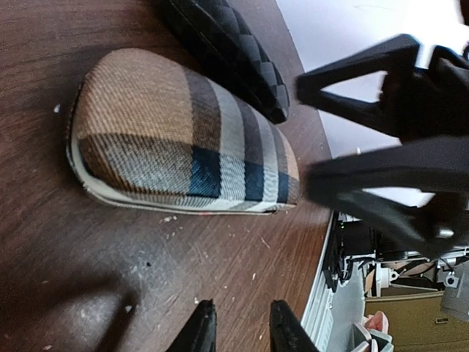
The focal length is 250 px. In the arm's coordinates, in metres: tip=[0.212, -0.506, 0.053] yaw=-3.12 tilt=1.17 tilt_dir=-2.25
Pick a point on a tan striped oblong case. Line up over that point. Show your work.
Tan striped oblong case: pixel (162, 139)
Spot straight below the gripper: (175, 301)
Error right in the image ≈ -0.050 m
Error up in the image ≈ 0.055 m
Image right, in the arm's axes = (cos(yaw), sin(yaw)) = (cos(-3.12), sin(-3.12)) = (-1.000, -0.022)
Image up, in the arm's axes = (-sin(yaw), cos(yaw)) = (0.022, -1.000)
Move = error right × image right + error up × image up = -0.050 × (-1.000, -0.022) + 0.055 × (0.022, -1.000) = (0.051, -0.054) m
Target = tip + move = (0.212, -0.506) + (0.051, -0.054) = (0.263, -0.560) m
Distance to move = √(0.051² + (-0.054)²) = 0.074 m
Lined up before the move (within 0.02 m)? 0.074 ≥ 0.02, so no
